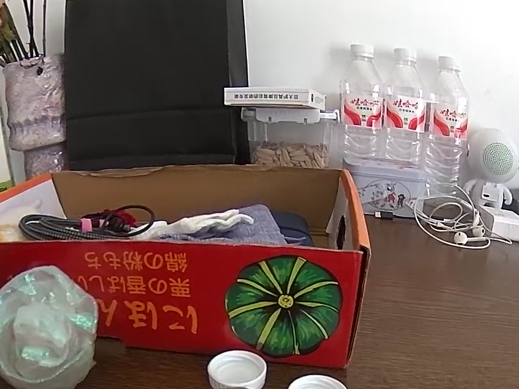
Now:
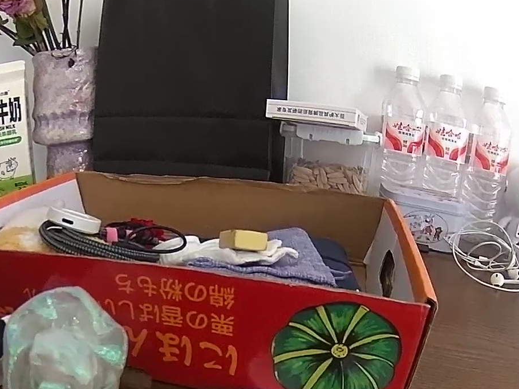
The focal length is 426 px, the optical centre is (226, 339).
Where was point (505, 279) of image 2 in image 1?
[469, 238]
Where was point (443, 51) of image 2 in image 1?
[396, 26]
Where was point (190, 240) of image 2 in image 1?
[158, 223]
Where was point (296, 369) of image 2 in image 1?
[250, 322]
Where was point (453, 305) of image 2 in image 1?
[416, 264]
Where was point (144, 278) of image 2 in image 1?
[109, 253]
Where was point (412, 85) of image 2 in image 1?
[366, 61]
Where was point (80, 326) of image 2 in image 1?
[56, 299]
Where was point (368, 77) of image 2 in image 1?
[325, 59]
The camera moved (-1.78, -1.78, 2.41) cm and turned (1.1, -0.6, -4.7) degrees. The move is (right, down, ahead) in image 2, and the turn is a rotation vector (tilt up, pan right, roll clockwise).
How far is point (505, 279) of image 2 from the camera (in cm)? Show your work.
In image 1: (469, 238)
Lens distortion: too large to triangulate
Estimated depth ~ 39.5 cm
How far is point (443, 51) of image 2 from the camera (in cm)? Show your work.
In image 1: (396, 26)
Lens distortion: too large to triangulate
Estimated depth ~ 43.3 cm
